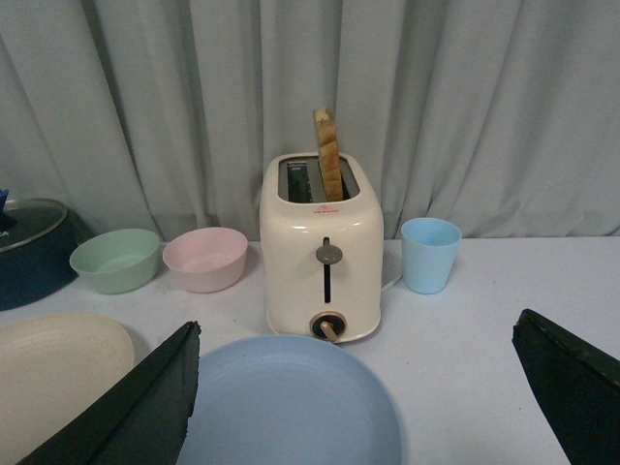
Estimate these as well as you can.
Please say if the light blue plate at (283, 399) is on the left or right of the tool.
A) right B) left
B
Is the cream plate at (61, 358) within a radius of 60 centimeters around the gripper fingertips?
A) No B) Yes
B
Euclidean distance, fingertips → the toaster?
A) 26 centimeters B) 53 centimeters
A
In the wrist cam, what up/down offset separates the end effector's pointing axis from the light blue plate at (283, 399)?
A) 25 centimeters up B) 25 centimeters down
B
